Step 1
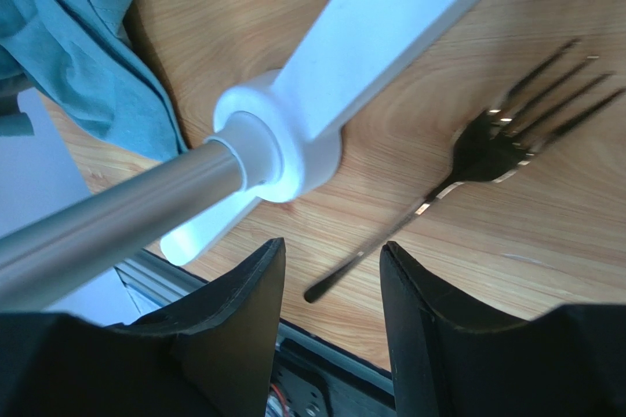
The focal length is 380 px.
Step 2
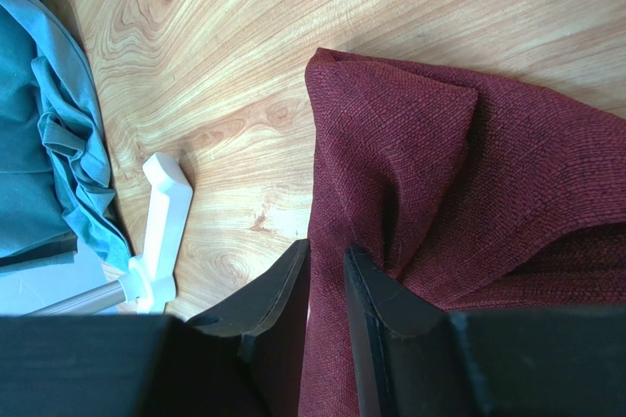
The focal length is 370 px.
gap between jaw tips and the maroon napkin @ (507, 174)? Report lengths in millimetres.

72

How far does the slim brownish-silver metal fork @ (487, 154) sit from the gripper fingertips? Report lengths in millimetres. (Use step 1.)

68

